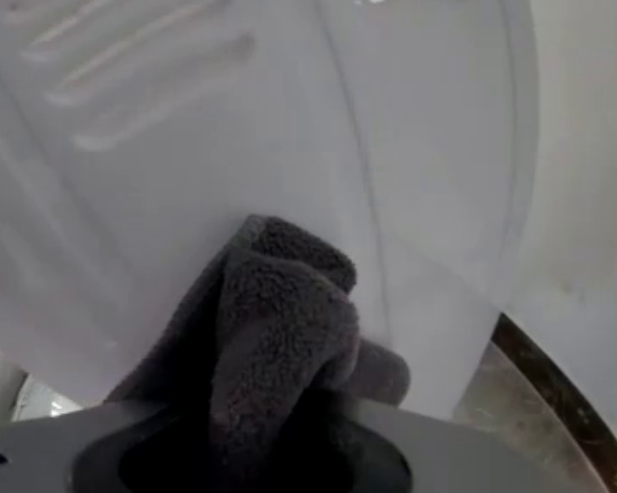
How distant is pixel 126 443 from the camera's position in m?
0.05

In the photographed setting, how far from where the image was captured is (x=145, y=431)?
56mm

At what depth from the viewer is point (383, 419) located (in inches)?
2.91

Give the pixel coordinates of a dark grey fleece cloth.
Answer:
(273, 343)

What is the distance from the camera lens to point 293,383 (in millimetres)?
79
